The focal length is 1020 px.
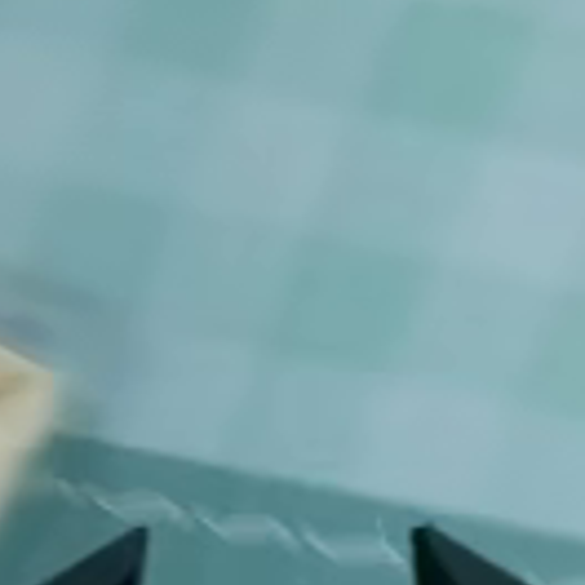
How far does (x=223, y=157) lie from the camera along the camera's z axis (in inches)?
12.32

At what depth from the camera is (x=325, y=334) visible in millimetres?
312

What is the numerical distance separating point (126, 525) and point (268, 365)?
0.07 m

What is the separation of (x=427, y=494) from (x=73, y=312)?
4.91 inches

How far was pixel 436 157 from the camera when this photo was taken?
30.9 cm

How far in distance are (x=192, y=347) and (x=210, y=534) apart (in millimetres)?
61

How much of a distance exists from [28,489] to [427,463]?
0.13m

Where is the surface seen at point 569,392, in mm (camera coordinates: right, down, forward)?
(84, 30, 308)

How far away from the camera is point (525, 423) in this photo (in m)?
0.31

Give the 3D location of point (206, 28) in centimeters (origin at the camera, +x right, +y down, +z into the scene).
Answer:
(-2.6, -7.9, 31.2)

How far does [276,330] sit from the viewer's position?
1.027 feet

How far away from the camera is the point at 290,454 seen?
0.32 m

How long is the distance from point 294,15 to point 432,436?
0.13 metres

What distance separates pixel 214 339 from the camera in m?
0.32

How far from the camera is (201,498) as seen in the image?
0.32 metres

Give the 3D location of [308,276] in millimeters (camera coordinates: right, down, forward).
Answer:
(5, -5, 312)

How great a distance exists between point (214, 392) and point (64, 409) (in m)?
0.05

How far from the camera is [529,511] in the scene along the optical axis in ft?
1.03
